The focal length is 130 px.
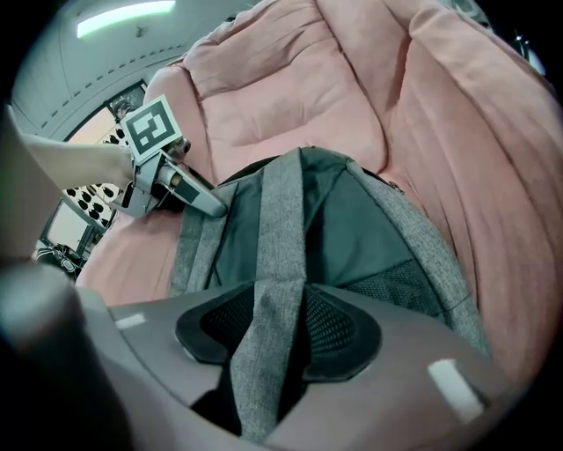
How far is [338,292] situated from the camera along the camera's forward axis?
80 millimetres

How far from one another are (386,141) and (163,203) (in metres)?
0.38

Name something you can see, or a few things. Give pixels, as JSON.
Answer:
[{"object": "narrow grey strap", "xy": [276, 255]}, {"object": "pack", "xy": [361, 219]}]

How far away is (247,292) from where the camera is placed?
89 mm

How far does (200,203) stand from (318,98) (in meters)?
0.26

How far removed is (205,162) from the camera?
0.27 metres

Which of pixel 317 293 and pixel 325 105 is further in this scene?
pixel 325 105

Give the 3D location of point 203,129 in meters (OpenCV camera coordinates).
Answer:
(-0.187, -0.217, 0.257)

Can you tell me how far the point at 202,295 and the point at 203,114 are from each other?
1.253 feet

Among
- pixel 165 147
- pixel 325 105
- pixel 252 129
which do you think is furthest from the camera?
pixel 252 129

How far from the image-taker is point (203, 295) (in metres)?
0.07

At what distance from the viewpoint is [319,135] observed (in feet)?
0.66

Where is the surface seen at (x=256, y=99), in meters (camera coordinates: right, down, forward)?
(-0.052, -0.253, 0.218)

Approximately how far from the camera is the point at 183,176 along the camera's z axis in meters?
0.15

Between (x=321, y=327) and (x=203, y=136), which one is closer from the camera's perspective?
(x=321, y=327)

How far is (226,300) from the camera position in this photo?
0.219 feet

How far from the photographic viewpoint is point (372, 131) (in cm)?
15.1

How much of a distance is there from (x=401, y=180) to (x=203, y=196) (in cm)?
27.3
